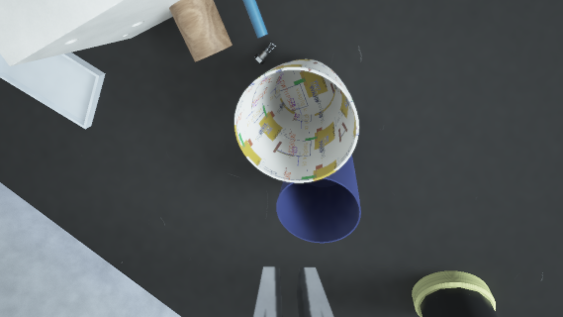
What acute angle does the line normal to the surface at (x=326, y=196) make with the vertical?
88 deg.
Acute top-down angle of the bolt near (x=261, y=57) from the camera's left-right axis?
46 deg.
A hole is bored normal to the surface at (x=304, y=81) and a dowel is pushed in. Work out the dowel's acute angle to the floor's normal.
0 deg.
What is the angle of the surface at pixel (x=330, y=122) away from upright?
10 deg.
